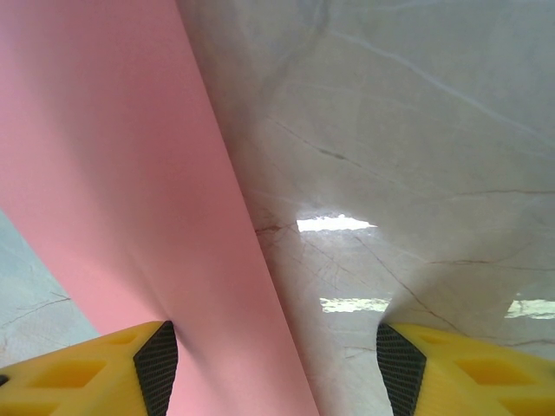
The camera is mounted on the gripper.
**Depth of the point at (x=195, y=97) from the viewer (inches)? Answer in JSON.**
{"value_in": 2.6}

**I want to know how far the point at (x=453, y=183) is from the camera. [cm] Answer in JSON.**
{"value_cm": 6.3}

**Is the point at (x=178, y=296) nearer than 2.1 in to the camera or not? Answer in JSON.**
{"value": false}

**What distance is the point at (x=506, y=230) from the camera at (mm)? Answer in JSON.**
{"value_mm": 65}

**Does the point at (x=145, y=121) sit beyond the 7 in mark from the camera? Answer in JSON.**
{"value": false}

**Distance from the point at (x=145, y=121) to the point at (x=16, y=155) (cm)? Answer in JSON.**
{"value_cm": 4.5}

